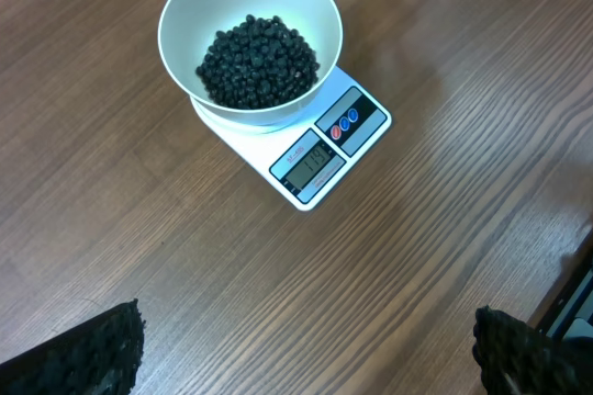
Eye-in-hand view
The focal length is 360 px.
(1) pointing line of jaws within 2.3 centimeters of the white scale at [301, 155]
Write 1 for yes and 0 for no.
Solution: 0
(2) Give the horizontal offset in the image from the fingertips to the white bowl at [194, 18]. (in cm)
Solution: left by 12.1
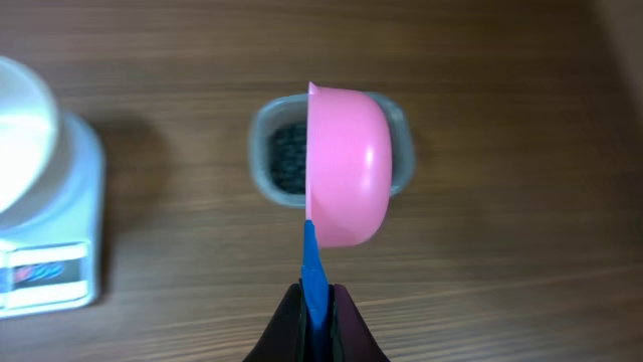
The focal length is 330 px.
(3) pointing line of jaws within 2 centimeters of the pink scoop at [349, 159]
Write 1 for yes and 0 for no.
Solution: 0
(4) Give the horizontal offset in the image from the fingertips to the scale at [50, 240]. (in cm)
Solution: left by 26.7
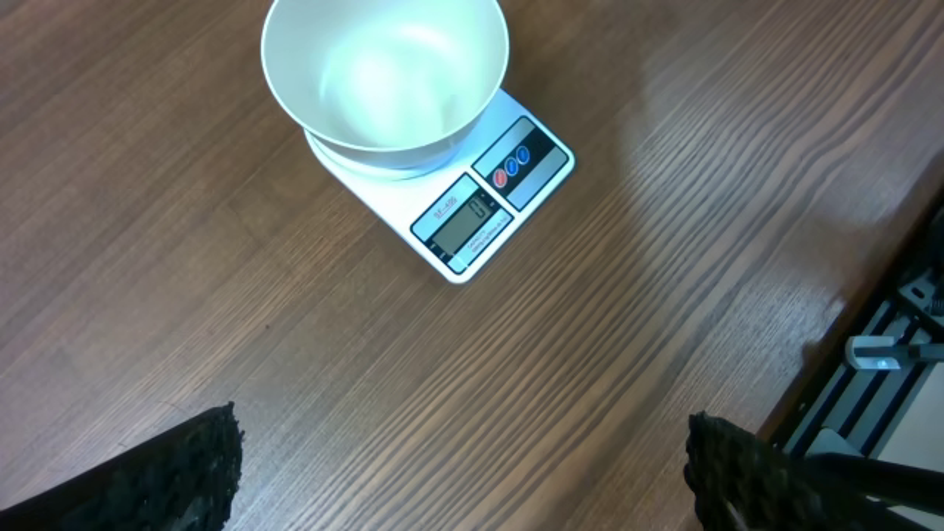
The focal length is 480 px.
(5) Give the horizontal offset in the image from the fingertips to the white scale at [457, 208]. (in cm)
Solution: left by 1.2
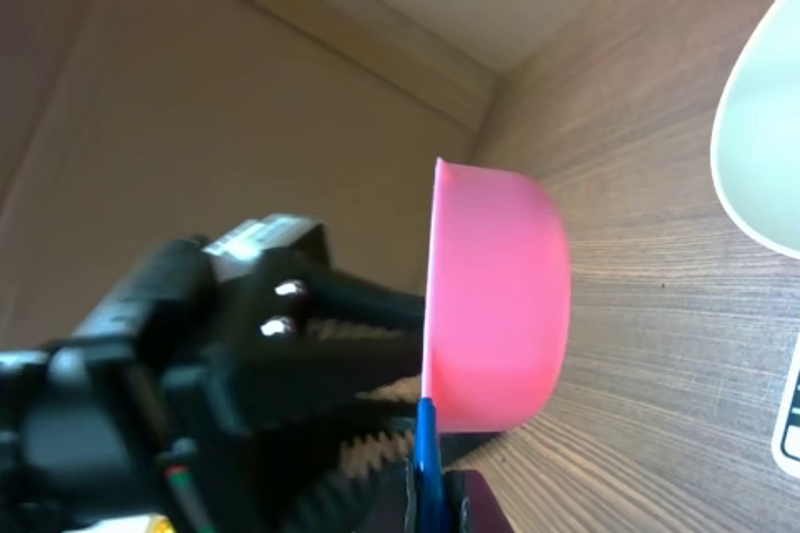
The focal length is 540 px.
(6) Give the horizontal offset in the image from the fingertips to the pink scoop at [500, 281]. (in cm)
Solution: right by 1.3
